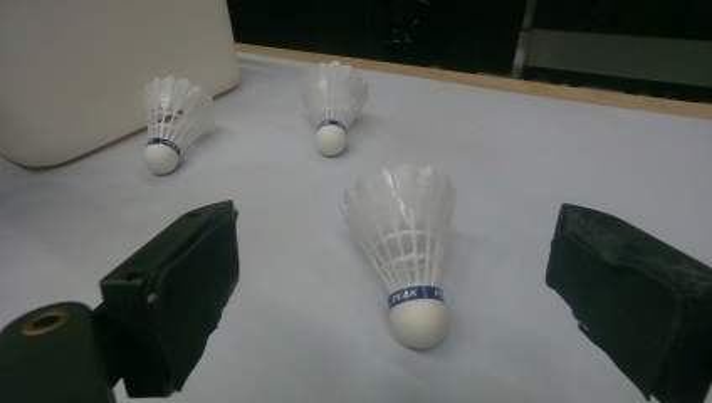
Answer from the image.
The 3D distance between the surface at (x=108, y=324) and the surface at (x=699, y=168) comes to 37 cm.
In the comparison between the surface at (x=418, y=254) and the surface at (x=316, y=141), the closer to the camera is the surface at (x=418, y=254).
Of the surface at (x=108, y=324) and the surface at (x=309, y=209), the one nearer the lens is the surface at (x=108, y=324).
